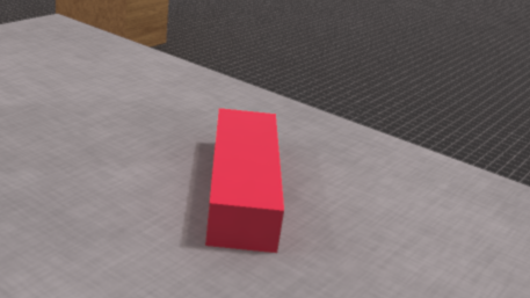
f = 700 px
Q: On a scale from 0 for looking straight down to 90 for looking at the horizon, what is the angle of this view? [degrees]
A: 65
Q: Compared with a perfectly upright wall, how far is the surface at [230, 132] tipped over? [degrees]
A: 90
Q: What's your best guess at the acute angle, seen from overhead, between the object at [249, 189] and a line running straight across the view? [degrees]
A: 89
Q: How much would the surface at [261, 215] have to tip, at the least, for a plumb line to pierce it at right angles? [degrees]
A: 89
